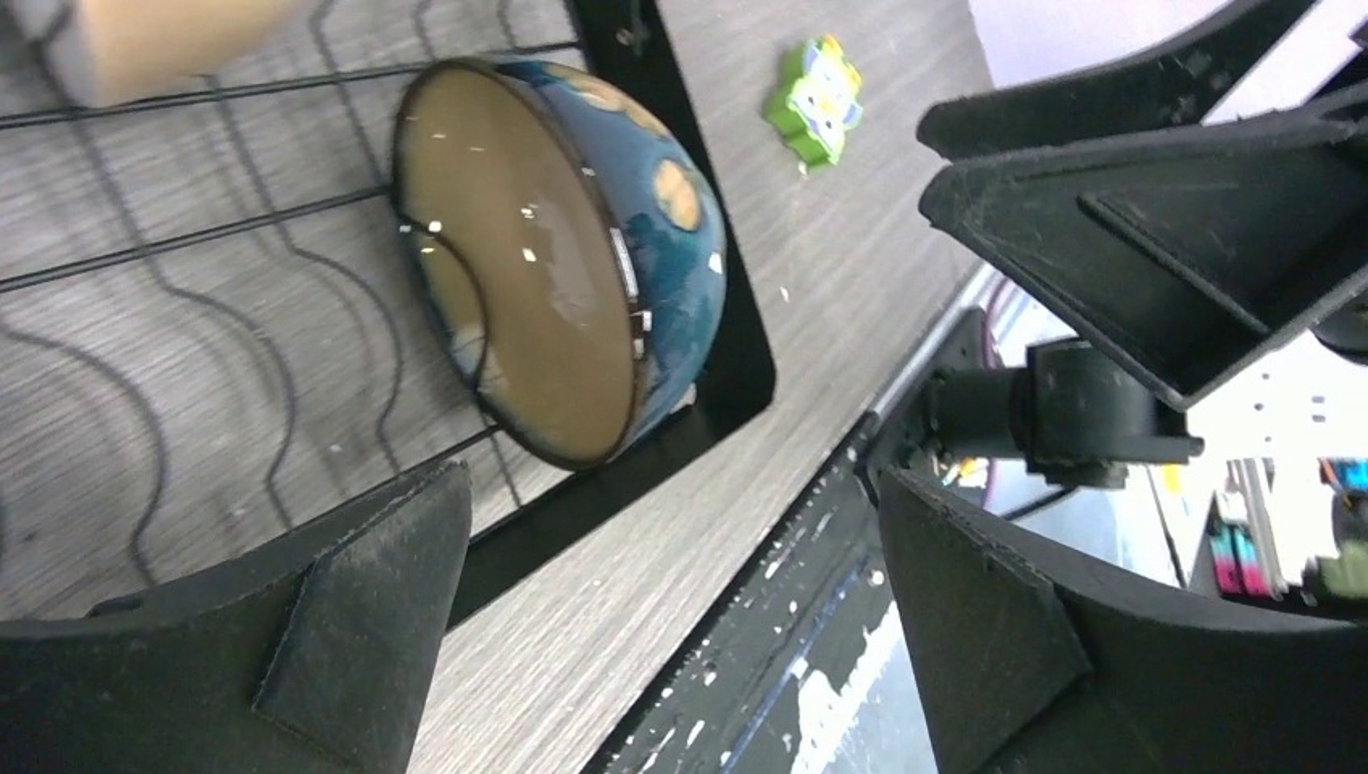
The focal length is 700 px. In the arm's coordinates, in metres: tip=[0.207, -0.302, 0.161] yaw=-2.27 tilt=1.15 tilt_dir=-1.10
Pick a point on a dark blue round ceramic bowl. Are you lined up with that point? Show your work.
Dark blue round ceramic bowl: at (557, 210)
Going straight down, the gripper lands at: (418, 476)
Error right in the image ≈ -0.013 m, ignoring height (the point only appears right of the landing spot because of the viewpoint)
Error up in the image ≈ 0.065 m
Image right, in the arm's axes = (cos(yaw), sin(yaw)) = (cos(-2.27), sin(-2.27)) = (-0.644, -0.765)
Image up, in the arm's axes = (-sin(yaw), cos(yaw)) = (0.765, -0.644)
Move = error right × image right + error up × image up = -0.013 × (-0.644, -0.765) + 0.065 × (0.765, -0.644) = (0.058, -0.032) m
Goal = tip + move = (0.207, -0.302) + (0.058, -0.032) = (0.265, -0.334) m
Length of the move = √(0.058² + (-0.032)²) = 0.066 m
Lined up (within 0.02 m)? 0.066 ≥ 0.02, so no
